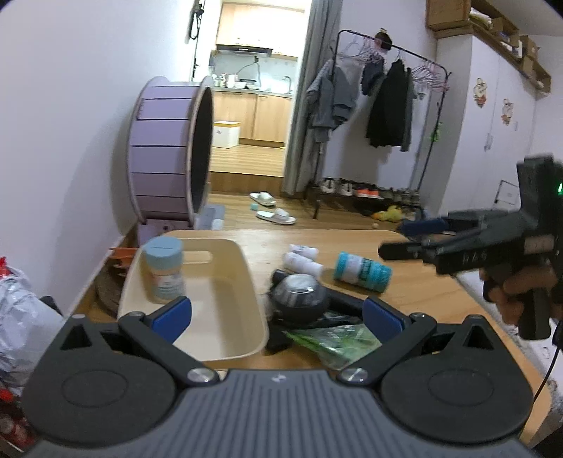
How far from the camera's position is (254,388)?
0.056 meters

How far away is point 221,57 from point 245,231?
367.9 centimetres

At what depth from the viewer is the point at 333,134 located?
1.986 meters

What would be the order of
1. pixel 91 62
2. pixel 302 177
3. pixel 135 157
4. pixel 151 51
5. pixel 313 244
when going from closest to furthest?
pixel 313 244 < pixel 91 62 < pixel 135 157 < pixel 151 51 < pixel 302 177

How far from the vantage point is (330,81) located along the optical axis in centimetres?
159.2

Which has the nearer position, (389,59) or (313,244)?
(313,244)

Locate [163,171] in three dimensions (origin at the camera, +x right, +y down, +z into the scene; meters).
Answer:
(-0.470, -0.268, 0.978)

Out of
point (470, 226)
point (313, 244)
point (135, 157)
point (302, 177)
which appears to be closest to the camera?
point (470, 226)

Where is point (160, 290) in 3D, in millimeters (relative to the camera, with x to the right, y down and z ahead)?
(-149, 68, 305)

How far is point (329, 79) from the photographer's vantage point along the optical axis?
159.4cm

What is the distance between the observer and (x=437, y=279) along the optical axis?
1.512 ft

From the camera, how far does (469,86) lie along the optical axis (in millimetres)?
1395

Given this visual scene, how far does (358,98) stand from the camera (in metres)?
1.849

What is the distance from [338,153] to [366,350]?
79.67 inches

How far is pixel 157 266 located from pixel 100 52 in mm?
963

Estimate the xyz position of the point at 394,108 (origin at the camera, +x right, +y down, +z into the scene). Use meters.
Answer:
(0.814, -0.901, 1.558)

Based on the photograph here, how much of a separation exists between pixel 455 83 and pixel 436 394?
2440mm

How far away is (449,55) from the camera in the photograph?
1500 mm

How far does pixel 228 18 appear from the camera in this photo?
8.755 ft

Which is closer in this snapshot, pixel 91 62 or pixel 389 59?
pixel 91 62

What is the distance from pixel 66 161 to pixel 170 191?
476 millimetres

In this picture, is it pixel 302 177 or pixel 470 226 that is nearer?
pixel 470 226

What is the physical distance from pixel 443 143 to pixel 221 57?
3.114 metres
